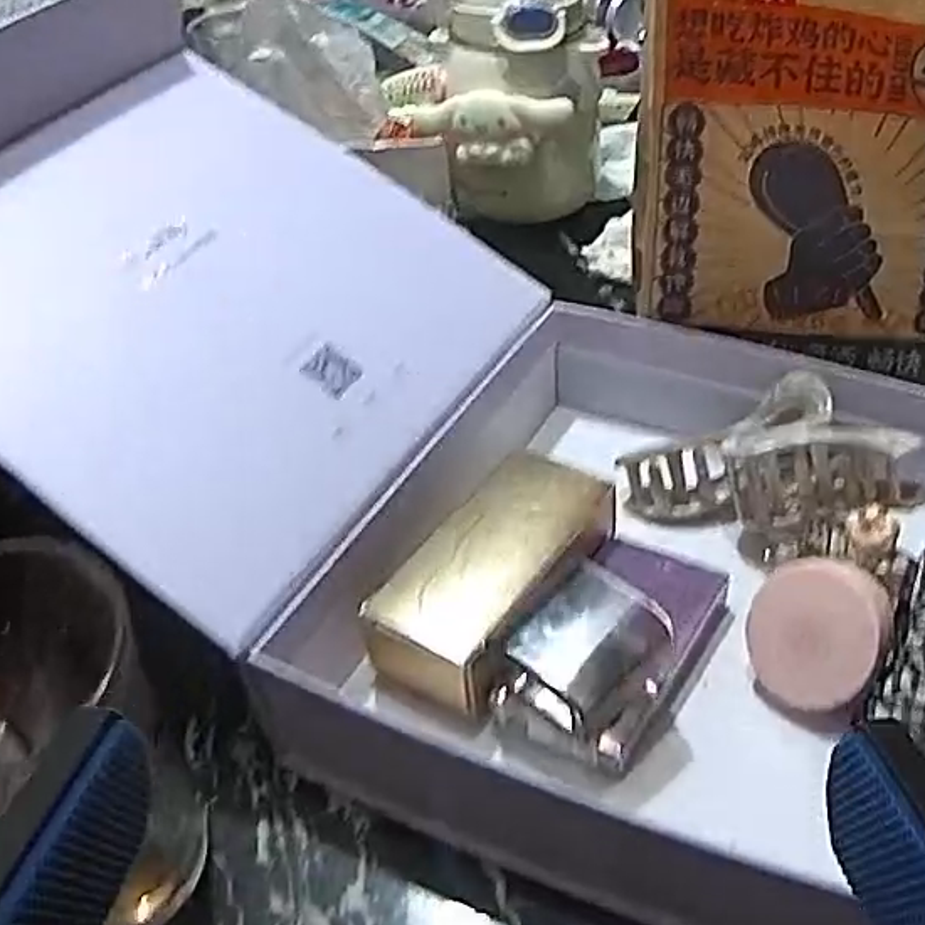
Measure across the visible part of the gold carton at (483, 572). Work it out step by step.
True size ~ 10.0 cm
Edge pixels: (404, 685), (560, 464)
Size in the image = sqrt((560 - 404)**2 + (685 - 464)**2) = 271 px
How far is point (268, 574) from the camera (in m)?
0.326
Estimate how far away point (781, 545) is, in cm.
37.5
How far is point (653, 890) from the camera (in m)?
0.276
